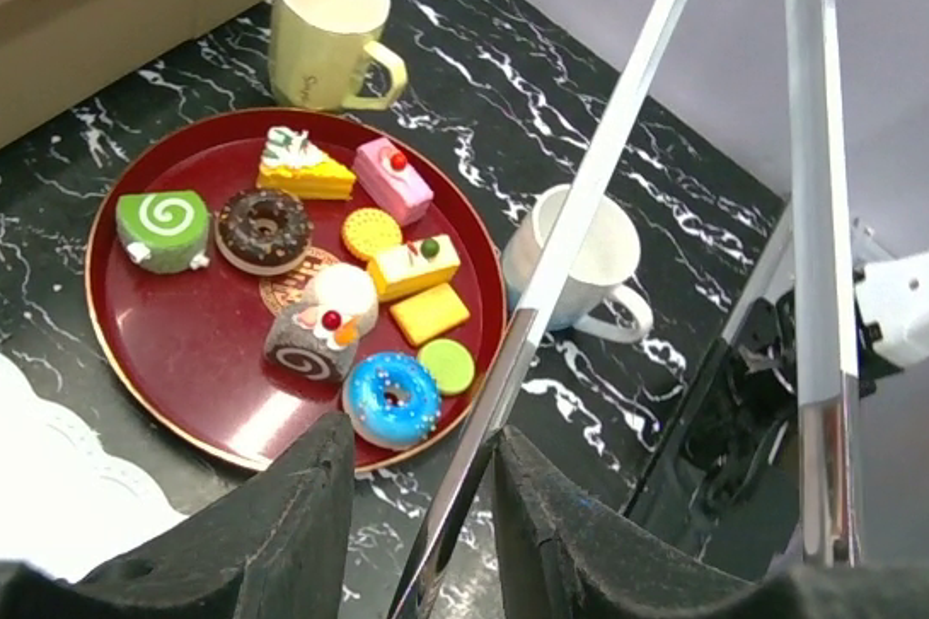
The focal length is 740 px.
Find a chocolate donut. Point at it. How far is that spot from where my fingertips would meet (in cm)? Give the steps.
Where the fingertips would meet: at (419, 431), depth ≈ 14.9 cm
Chocolate donut: at (261, 224), depth ≈ 54.4 cm
Forward = object depth - fingertip depth = 54.4 - 14.9 = 39.5 cm
Right of the fingertips ≈ -12.3 cm
Down from the fingertips ≈ -10.5 cm
Distance = √(forward² + right² + down²) = √(39.5² + (-12.3)² + (-10.5)²) = 42.7 cm
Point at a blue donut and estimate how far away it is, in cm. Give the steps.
Position in the image: (392, 396)
Edge pixels: (370, 356), (414, 445)
Apparent size = √((414 - 370)² + (445 - 356)²) = 99 px
Actual size ≈ 6.8 cm
Distance from the camera = focal length · actual size / apparent size = 740 · 6.8 / 99 = 50.8 cm
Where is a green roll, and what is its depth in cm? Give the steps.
Position in the image: (161, 220)
Edge pixels: (118, 232), (207, 232)
Apparent size = 207 - 118 = 89 px
Actual size ≈ 5.7 cm
Distance from the camera = focal length · actual size / apparent size = 740 · 5.7 / 89 = 47.4 cm
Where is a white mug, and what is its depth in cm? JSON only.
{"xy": [607, 258], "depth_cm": 55.2}
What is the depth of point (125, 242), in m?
0.502
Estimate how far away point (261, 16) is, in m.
0.660
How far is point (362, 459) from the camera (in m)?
0.506
